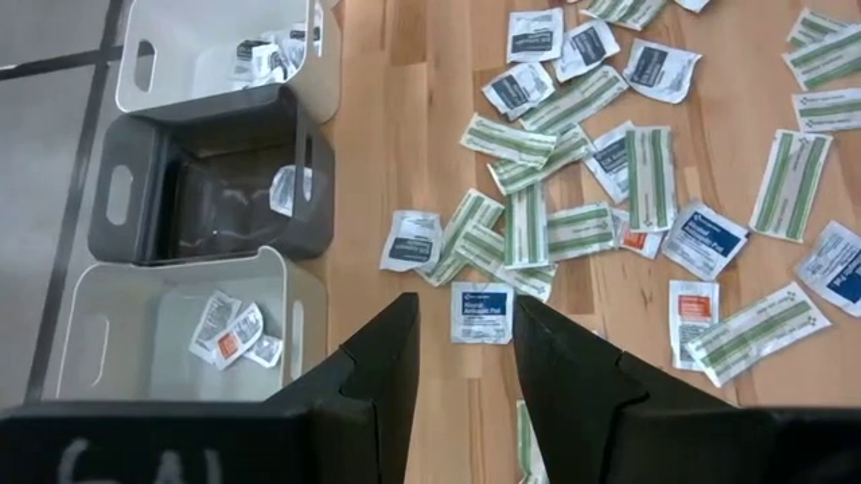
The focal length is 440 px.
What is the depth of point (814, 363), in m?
0.289
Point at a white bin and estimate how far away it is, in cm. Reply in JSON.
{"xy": [129, 362], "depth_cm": 38.6}
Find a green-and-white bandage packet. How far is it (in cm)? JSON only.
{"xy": [782, 317], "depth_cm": 30.0}
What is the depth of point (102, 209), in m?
0.377
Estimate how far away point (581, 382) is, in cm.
7.0
